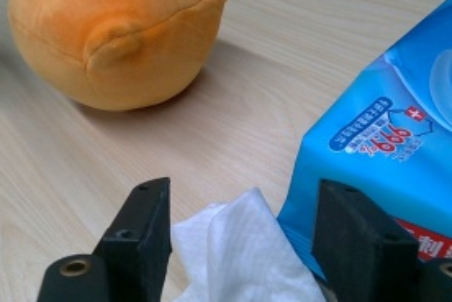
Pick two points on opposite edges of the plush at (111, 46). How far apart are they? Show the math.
Actual size ≈ 12.0 cm
Edges: (17, 46), (210, 46)
Apparent size = 210 − 17 = 193 px
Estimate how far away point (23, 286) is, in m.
0.19
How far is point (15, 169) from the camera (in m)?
0.25
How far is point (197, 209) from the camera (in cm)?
19.9
